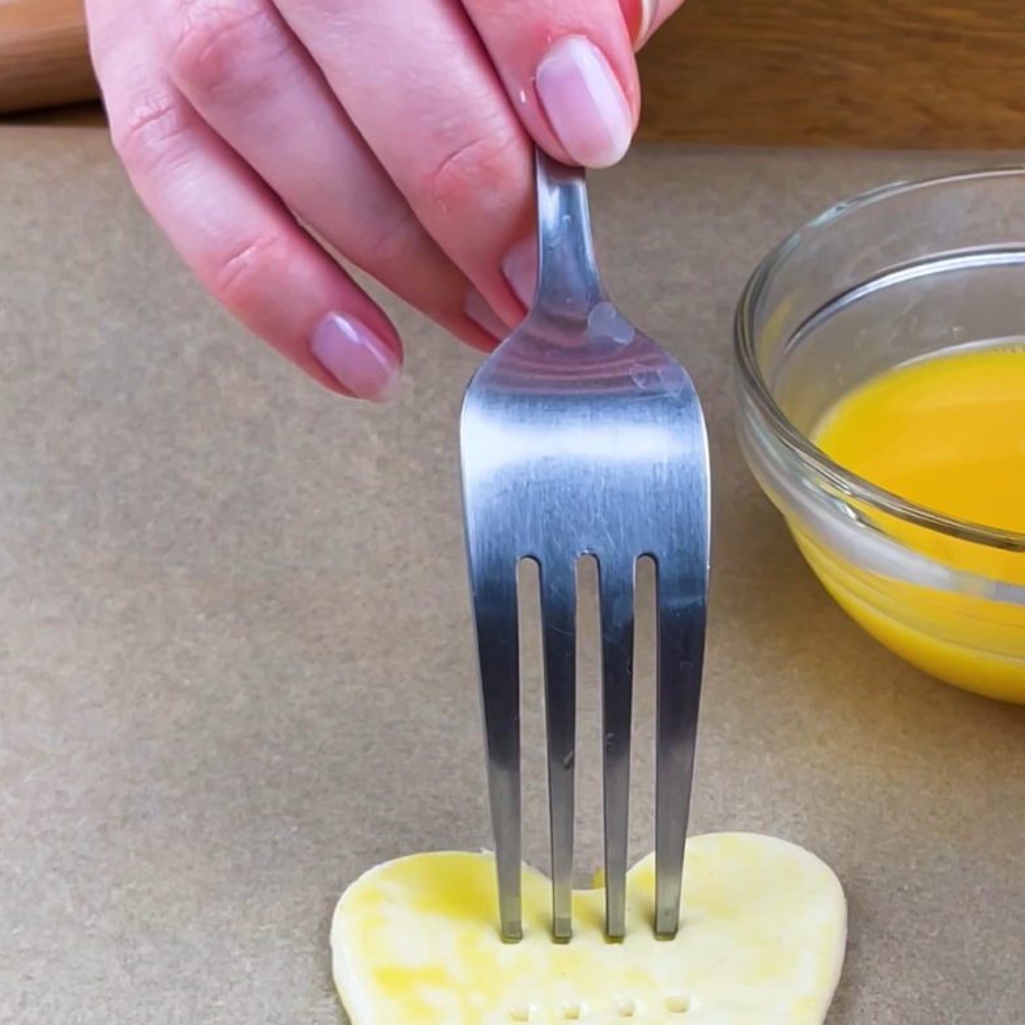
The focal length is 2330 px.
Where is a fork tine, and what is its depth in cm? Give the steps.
Location: (616, 734)
Endpoints: (616, 565), (616, 938)
Apparent size = 938 - 565 = 373 px
Actual size ≈ 3.8 cm
Distance = focal length × actual size / apparent size = 2330 × 3.8 / 373 = 23.7 cm
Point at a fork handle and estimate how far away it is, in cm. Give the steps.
Location: (564, 242)
Endpoints: (554, 158), (571, 319)
Apparent size = √((571 - 554)² + (319 - 158)²) = 162 px
Actual size ≈ 1.7 cm
Distance = focal length × actual size / apparent size = 2330 × 1.7 / 162 = 24.5 cm
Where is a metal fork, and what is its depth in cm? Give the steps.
Location: (562, 504)
Endpoints: (562, 166), (611, 938)
Apparent size = √((611 - 562)² + (938 - 166)²) = 774 px
Actual size ≈ 7.8 cm
Distance = focal length × actual size / apparent size = 2330 × 7.8 / 774 = 23.5 cm
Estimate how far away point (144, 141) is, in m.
0.257
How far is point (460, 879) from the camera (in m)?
0.261
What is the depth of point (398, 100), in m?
0.234
